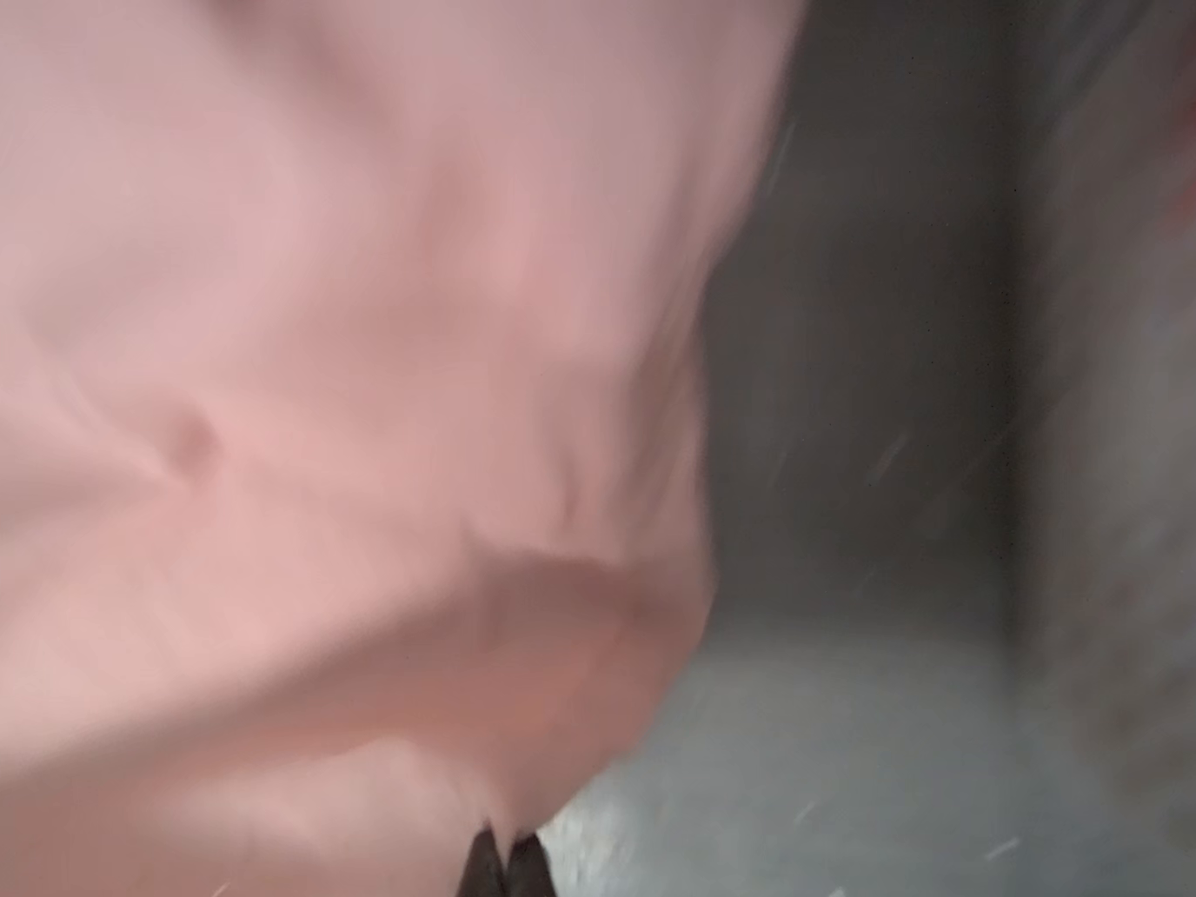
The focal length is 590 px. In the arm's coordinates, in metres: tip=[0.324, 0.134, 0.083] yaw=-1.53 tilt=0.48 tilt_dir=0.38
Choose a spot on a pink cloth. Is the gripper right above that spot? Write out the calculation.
Pink cloth: at (209, 577)
Spot straight below the gripper: (550, 716)
Offset right in the picture ≈ -0.066 m
Offset up in the picture ≈ 0.039 m
Picture right, in the arm's axes = (cos(yaw), sin(yaw)) = (cos(-1.53), sin(-1.53)) = (0.041, -0.999)
Picture up, in the arm's axes = (-sin(yaw), cos(yaw)) = (0.999, 0.041)
Move = offset right × picture right + offset up × picture up = -0.066 × (0.041, -0.999) + 0.039 × (0.999, 0.041) = (0.036, 0.068) m
New position = tip + move = (0.324, 0.134) + (0.036, 0.068) = (0.360, 0.202) m
Length of the move = √(0.036² + 0.068²) = 0.077 m
Lined up (within 0.02 m)? 0.077 ≥ 0.02, so no
